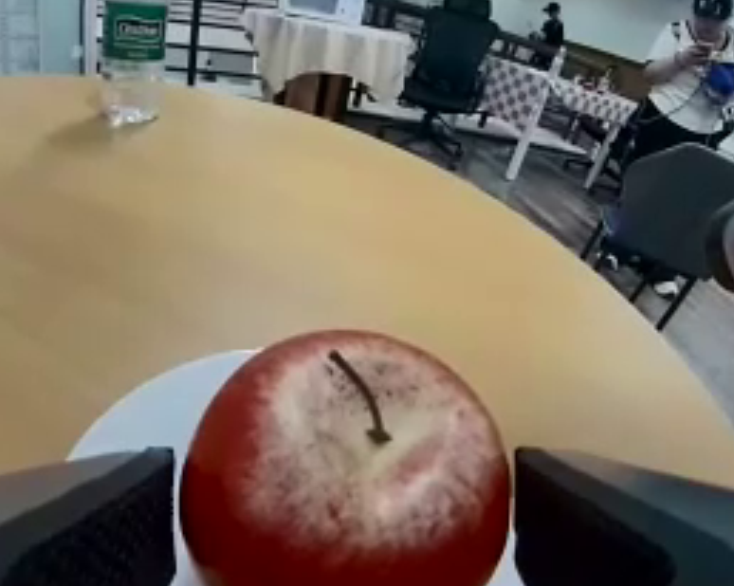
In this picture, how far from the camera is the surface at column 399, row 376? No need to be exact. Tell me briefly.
0.09 m or so.
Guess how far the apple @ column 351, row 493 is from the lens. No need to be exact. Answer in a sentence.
The depth is 0.07 m.
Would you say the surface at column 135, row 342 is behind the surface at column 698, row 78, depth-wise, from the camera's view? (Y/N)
N.
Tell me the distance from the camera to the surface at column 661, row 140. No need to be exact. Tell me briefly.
About 1.74 m from the camera.
